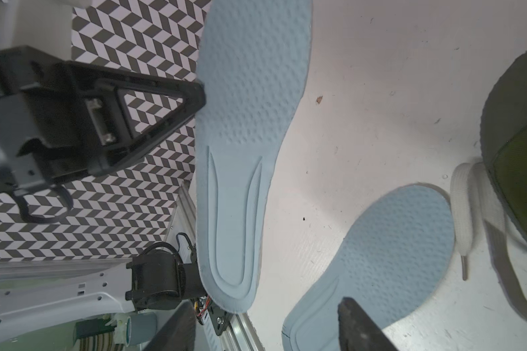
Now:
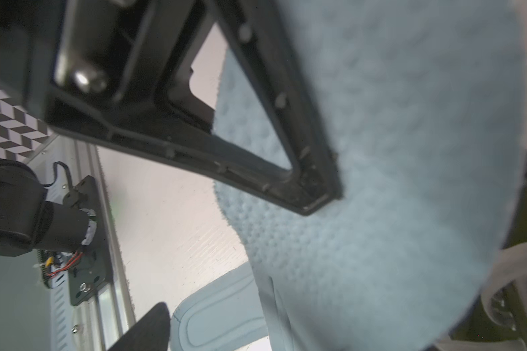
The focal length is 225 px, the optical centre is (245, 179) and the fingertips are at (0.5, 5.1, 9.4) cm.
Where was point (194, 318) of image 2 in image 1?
[300, 332]
